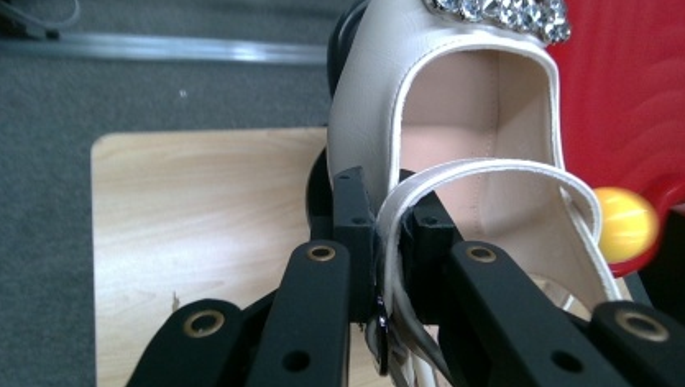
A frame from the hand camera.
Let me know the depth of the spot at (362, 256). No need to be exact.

approximately 8 cm

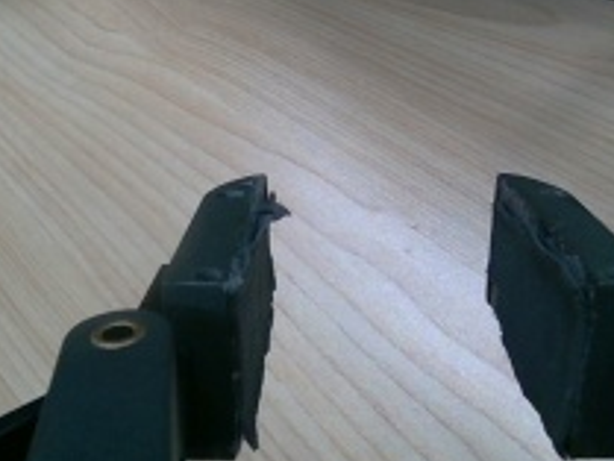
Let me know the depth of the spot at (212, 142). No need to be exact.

approximately 24 cm

